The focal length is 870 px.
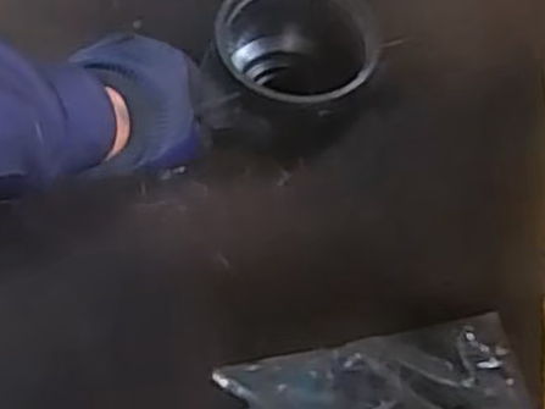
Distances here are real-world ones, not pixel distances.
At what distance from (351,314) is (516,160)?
17.3 centimetres

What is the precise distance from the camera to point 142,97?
0.509m

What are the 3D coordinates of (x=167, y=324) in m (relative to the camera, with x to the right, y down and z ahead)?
(-0.076, 0.086, 0.621)

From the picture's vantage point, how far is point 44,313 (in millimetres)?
614

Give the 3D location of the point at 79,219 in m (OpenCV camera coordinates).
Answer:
(-0.147, 0.011, 0.648)

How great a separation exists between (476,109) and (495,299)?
0.502 ft

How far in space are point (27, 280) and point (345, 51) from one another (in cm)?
30.2

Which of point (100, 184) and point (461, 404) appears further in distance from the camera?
point (100, 184)

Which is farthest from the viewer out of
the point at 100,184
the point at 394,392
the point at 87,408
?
the point at 100,184

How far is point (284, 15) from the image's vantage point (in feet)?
2.267

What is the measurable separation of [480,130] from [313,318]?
19.8cm

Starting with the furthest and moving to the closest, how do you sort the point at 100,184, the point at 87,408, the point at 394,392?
the point at 100,184 > the point at 87,408 > the point at 394,392

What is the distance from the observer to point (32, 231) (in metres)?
0.638

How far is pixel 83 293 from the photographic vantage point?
62.5 centimetres

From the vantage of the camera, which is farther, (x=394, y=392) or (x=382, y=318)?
(x=382, y=318)

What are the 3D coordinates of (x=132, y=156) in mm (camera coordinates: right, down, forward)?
(-83, -28, 507)

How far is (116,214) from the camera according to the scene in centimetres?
65.2

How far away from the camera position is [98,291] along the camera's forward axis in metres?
0.628

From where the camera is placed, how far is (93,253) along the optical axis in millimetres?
640

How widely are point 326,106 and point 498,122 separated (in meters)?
0.160

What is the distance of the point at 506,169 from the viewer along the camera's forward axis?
0.677 meters

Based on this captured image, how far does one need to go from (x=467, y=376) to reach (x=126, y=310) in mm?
235
